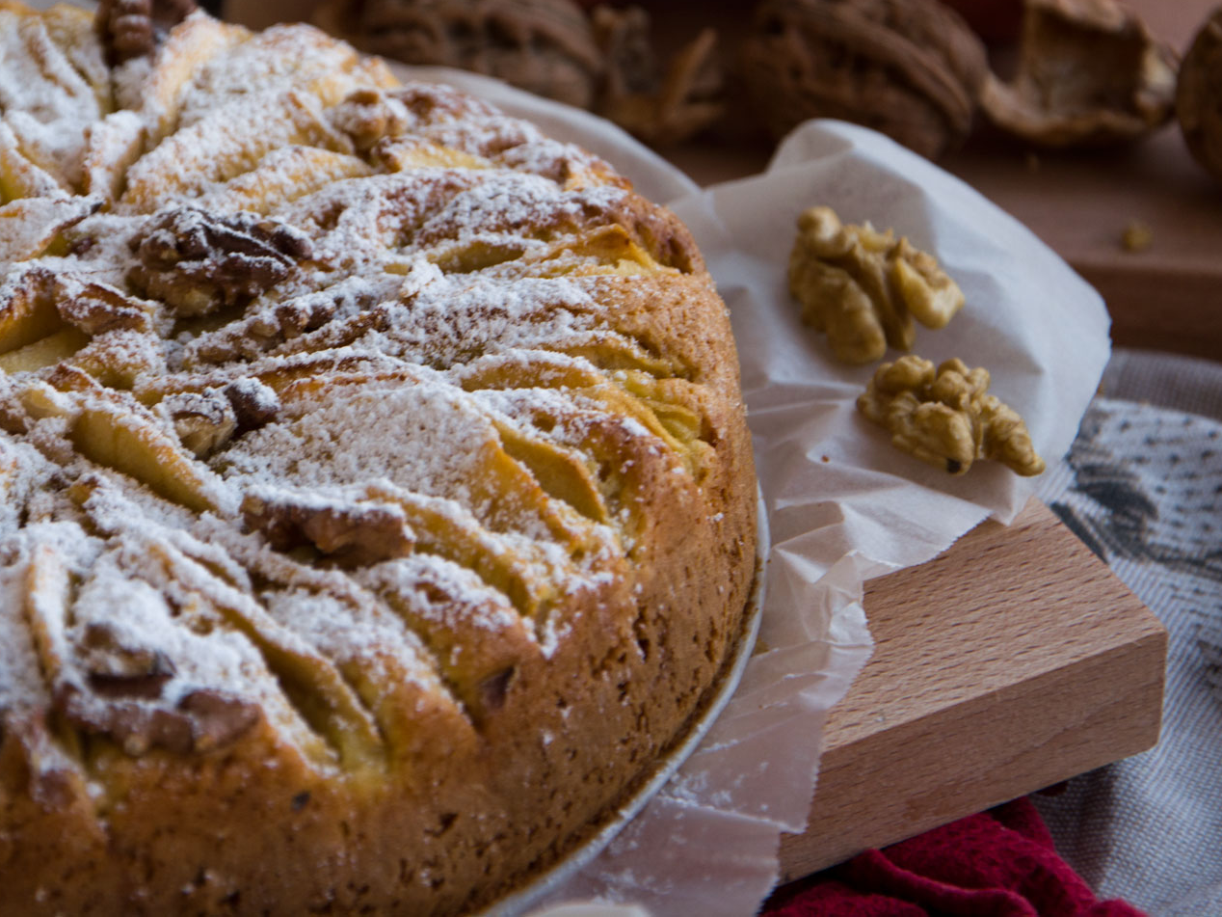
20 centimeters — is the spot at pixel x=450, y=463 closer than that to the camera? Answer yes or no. no
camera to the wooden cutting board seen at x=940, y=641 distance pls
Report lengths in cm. 33.5 centimeters
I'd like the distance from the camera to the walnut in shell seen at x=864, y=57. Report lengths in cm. 43.1 centimeters
